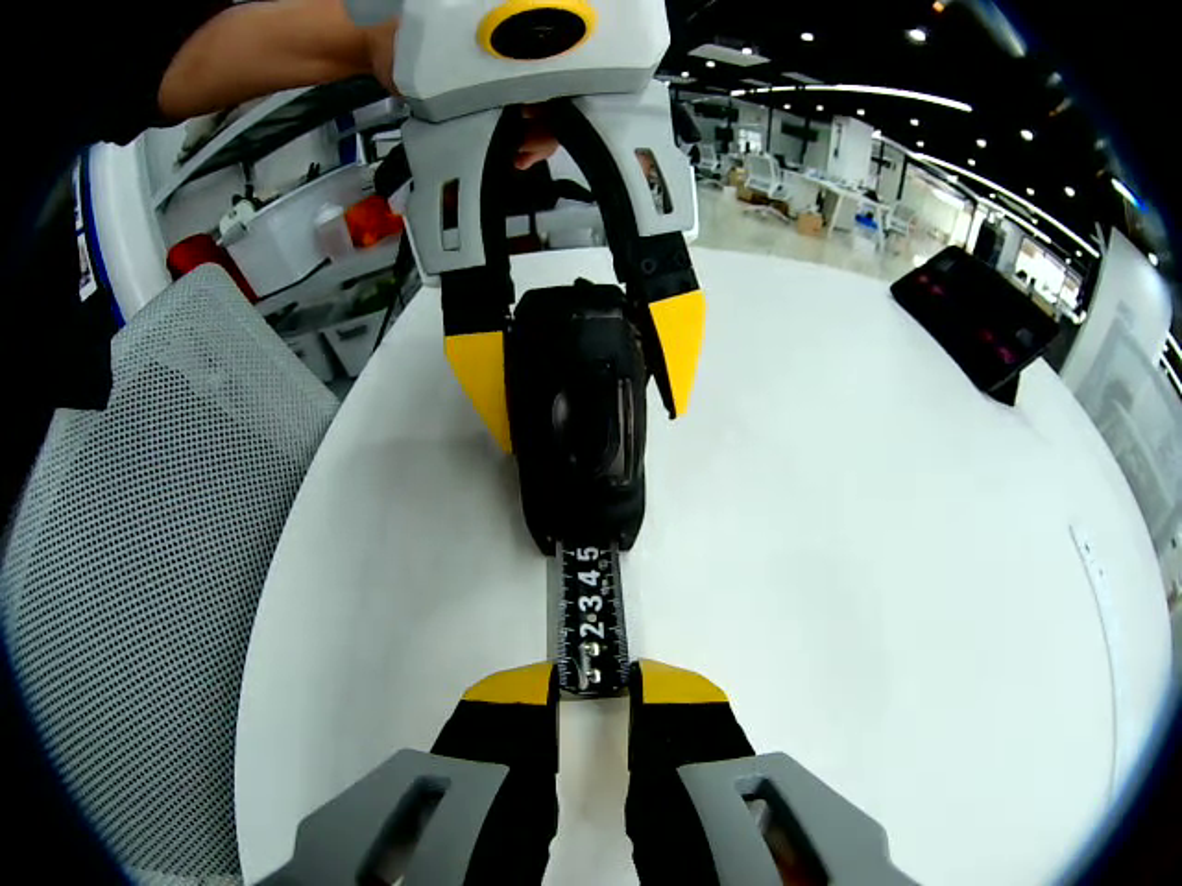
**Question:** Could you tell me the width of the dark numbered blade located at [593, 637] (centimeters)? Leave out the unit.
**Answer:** 2.1

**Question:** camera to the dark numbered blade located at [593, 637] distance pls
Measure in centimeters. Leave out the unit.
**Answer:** 12.0

